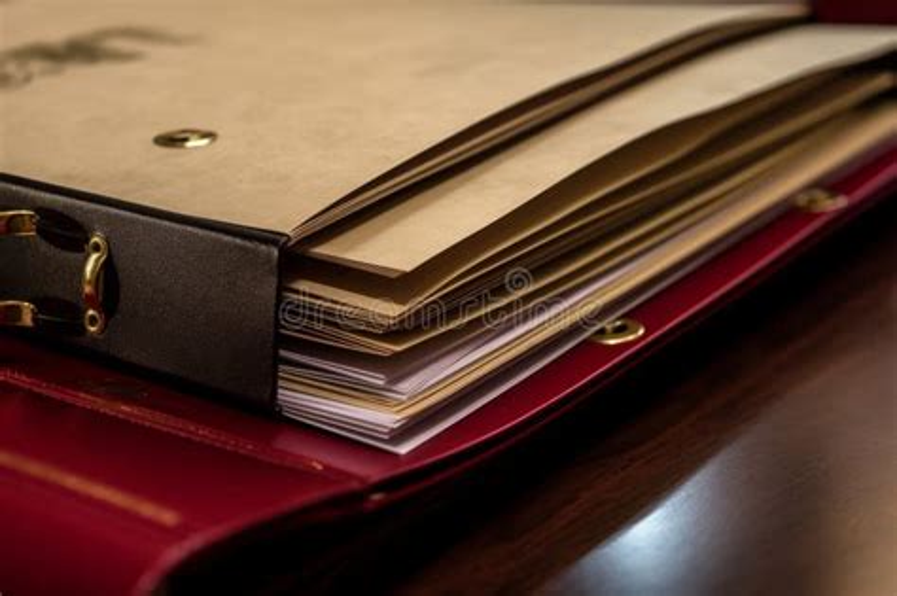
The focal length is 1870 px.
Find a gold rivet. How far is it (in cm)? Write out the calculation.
Position in the image: (186, 139)
Opposite edges: (154, 140), (216, 137)
Apparent size = √((216 − 154)² + (140 − 137)²) = 62 px
Physical size ≈ 1.3 cm
Depth = focal length × physical size / apparent size = 1870 × 1.3 / 62 = 39.2 cm
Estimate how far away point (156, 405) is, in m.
0.355
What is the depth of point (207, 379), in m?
0.354
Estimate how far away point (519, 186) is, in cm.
37.0
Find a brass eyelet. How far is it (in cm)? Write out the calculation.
Position in the image: (619, 332)
Opposite edges: (593, 337), (644, 326)
Apparent size = √((644 − 593)² + (337 − 326)²) = 52 px
Physical size ≈ 1.1 cm
Depth = focal length × physical size / apparent size = 1870 × 1.1 / 52 = 39.6 cm
